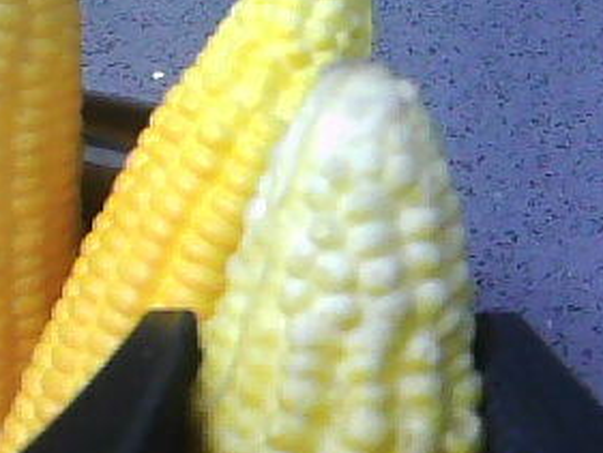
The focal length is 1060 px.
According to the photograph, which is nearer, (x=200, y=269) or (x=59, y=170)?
(x=200, y=269)

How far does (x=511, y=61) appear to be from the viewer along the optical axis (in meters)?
0.389

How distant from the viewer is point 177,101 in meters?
0.158

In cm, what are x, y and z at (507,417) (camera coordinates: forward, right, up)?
(9.3, 1.8, -1.6)

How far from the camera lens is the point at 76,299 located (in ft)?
0.530

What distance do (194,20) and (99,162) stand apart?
249 mm

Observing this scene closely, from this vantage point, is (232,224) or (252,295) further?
(232,224)

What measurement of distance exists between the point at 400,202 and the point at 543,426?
2.3 cm

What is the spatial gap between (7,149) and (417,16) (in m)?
0.270

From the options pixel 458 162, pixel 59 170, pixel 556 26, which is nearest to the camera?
pixel 59 170

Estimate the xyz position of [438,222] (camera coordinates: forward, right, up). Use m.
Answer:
(0.099, 0.013, 0.000)

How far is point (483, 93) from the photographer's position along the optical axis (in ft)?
1.252

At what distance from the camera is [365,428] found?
3.71 inches

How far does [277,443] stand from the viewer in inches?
3.66

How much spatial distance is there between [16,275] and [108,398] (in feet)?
0.287

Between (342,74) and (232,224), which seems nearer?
(342,74)

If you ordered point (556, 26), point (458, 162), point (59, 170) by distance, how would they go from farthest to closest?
point (556, 26)
point (458, 162)
point (59, 170)

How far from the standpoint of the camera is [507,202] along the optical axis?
351mm

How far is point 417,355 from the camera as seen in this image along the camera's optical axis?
97 millimetres

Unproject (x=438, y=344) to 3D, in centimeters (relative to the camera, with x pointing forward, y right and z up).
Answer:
(9.9, 1.3, -1.1)

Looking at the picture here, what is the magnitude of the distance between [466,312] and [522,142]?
27.2 centimetres

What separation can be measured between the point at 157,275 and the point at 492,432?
7.0 centimetres

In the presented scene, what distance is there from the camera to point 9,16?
0.519 ft
